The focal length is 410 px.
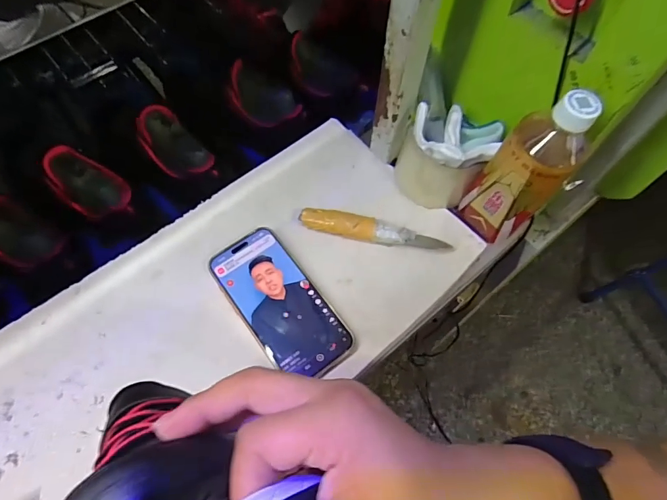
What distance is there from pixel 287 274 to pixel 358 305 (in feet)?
0.27

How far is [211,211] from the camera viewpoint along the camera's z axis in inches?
18.77

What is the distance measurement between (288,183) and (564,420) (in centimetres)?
113.5

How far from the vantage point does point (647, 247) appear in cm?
137.9

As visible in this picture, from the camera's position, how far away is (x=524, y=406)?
3.902 feet

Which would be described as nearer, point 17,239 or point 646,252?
point 17,239

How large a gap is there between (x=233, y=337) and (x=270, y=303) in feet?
0.16

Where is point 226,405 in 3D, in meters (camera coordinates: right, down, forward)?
(-0.051, 0.073, 0.192)

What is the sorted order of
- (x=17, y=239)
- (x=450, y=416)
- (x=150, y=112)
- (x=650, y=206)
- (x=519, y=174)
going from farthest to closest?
(x=650, y=206) > (x=450, y=416) > (x=150, y=112) > (x=17, y=239) > (x=519, y=174)

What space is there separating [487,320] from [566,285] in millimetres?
319

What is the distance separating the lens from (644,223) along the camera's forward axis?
1370mm

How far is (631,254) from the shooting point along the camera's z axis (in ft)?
4.62

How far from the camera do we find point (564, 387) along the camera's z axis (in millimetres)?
1234

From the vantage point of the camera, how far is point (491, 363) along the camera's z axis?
1222 mm

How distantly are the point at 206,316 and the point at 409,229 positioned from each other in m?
0.23

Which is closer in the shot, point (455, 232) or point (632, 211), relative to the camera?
point (455, 232)

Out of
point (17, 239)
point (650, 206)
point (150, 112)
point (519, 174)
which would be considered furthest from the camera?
point (650, 206)

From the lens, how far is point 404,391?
3.742 feet

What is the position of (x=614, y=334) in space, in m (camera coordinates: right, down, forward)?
(0.919, 0.278, 1.355)

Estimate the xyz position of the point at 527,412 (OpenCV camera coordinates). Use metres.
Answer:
(0.554, 0.468, 1.179)

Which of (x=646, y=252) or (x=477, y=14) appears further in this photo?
(x=646, y=252)

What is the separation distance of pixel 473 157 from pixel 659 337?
1351mm

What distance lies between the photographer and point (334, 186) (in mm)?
496
